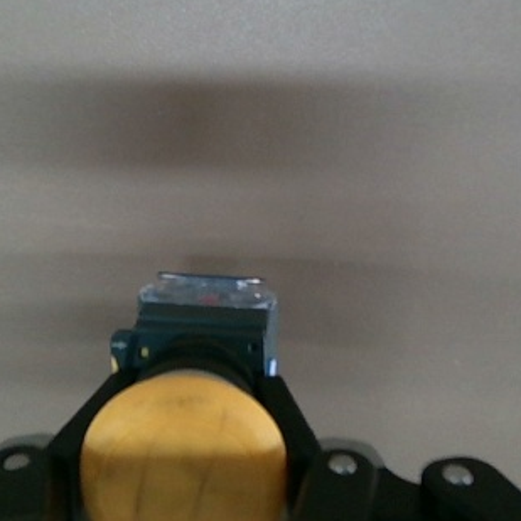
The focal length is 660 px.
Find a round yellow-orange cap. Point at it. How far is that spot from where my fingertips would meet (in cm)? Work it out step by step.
Where the fingertips would meet: at (200, 412), depth ~ 16.4 cm
Round yellow-orange cap: at (184, 471), depth ~ 11.9 cm
Forward = object depth - fingertip depth = 11.9 - 16.4 = -4.5 cm
Right of the fingertips ~ 0.0 cm
Down from the fingertips ~ -0.6 cm
Total distance = sqrt(forward**2 + right**2 + down**2) = sqrt((-4.5)**2 + 0.0**2 + (-0.6)**2) = 4.5 cm
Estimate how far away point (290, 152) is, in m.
0.214
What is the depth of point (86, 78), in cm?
20.8
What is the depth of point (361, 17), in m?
0.205
